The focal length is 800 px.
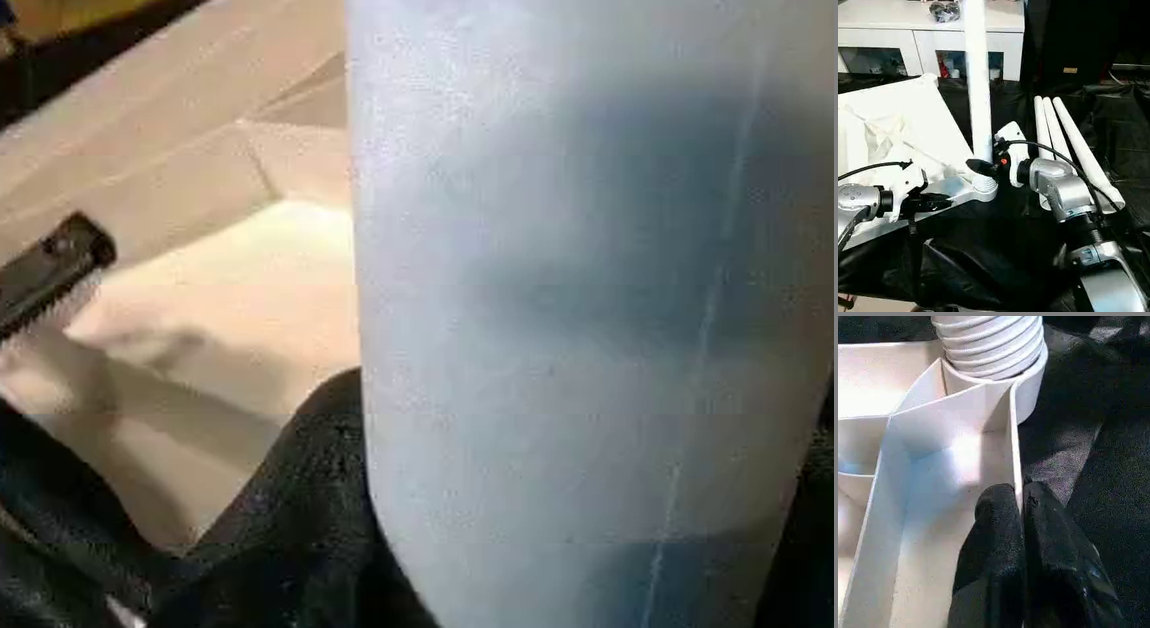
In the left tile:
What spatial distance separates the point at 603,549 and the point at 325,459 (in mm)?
29

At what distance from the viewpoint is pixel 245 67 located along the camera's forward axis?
0.434 meters

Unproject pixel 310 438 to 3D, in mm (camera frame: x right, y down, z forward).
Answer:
(-10, 12, 78)

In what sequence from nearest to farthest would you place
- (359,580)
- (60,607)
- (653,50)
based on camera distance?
(653,50) → (359,580) → (60,607)

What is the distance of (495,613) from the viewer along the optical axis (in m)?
0.063

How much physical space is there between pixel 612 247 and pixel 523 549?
25 millimetres

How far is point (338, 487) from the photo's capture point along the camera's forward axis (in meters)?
0.072

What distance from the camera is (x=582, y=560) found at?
0.192ft

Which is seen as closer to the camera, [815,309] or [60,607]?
[815,309]

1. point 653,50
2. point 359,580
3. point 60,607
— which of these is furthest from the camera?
point 60,607

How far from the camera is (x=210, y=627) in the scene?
0.057m

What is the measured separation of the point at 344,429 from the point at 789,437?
0.042 meters

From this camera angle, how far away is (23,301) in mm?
218

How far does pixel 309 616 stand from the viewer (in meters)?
0.060

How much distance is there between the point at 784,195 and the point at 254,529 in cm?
4.8

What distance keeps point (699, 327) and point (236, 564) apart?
4.0 cm

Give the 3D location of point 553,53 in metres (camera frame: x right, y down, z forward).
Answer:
(0.008, -0.015, 0.046)

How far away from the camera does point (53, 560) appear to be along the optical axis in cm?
20.0

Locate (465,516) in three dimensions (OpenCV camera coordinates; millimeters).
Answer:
(4, 16, 61)

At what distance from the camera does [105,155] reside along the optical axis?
389 millimetres

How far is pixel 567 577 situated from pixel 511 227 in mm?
28

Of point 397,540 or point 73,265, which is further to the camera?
point 73,265

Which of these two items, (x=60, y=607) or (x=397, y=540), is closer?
(x=397, y=540)
